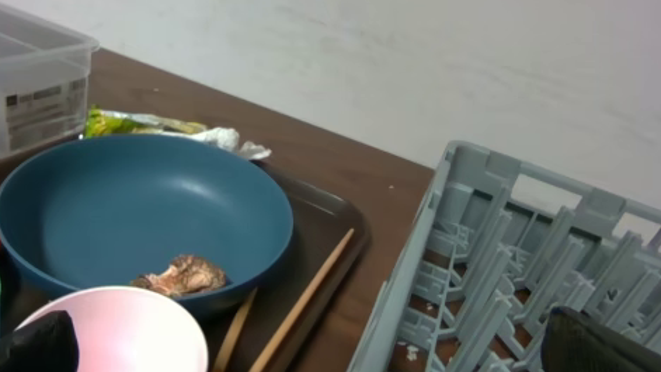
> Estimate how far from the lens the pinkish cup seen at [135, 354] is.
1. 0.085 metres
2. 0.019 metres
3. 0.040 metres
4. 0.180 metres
4
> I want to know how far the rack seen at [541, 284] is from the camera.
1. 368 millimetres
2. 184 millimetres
1
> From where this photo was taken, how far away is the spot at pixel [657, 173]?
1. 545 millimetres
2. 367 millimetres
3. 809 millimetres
1
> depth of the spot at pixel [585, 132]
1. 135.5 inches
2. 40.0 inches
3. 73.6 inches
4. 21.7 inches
4
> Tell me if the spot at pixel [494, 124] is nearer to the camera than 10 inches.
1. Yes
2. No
2
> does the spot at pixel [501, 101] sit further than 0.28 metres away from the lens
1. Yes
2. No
1
